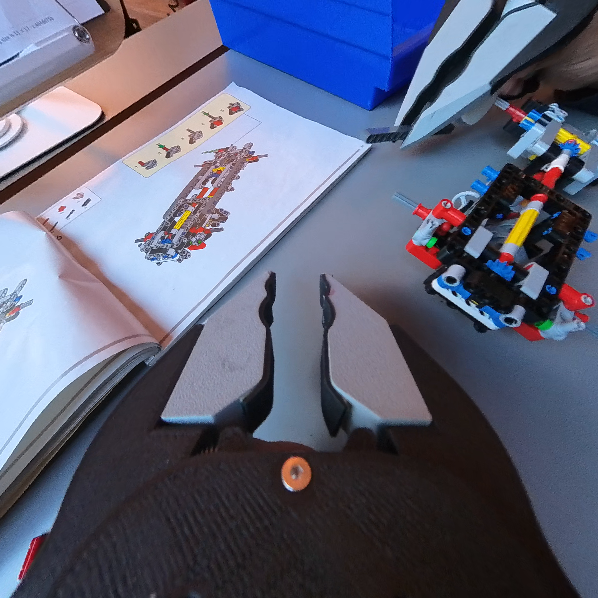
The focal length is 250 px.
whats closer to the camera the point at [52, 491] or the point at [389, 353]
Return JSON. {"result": "point at [389, 353]"}
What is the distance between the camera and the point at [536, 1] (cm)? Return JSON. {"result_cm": 16.0}
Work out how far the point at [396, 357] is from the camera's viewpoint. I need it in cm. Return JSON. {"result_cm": 8.1}
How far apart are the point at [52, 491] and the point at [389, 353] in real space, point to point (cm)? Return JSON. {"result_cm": 19.7}
